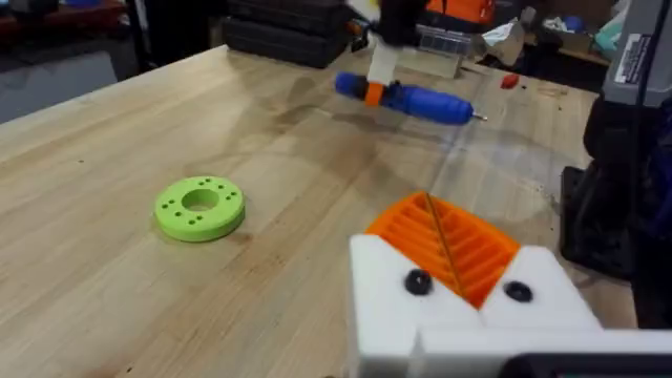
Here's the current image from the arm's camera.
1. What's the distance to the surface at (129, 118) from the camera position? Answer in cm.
56.0 centimetres
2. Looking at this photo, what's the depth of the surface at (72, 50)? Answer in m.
1.357 metres
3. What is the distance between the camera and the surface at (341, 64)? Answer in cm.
81.6 centimetres
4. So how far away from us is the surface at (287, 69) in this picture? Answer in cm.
76.5 centimetres
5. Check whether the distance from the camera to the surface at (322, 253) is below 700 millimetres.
Yes
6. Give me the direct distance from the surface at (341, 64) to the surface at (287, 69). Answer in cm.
12.5 centimetres
